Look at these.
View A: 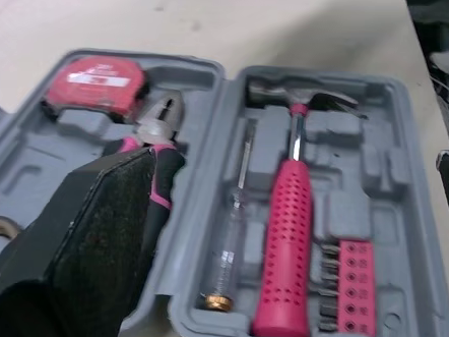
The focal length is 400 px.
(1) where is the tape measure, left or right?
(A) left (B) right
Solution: (A) left
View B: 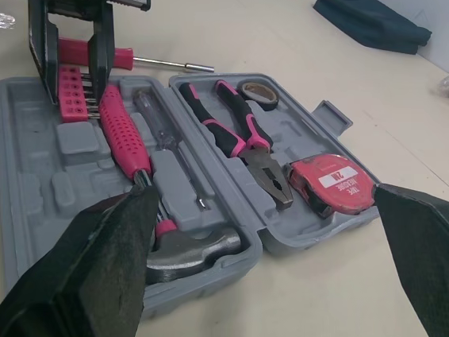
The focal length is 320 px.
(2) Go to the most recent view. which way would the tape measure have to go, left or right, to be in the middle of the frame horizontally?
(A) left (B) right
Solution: (A) left
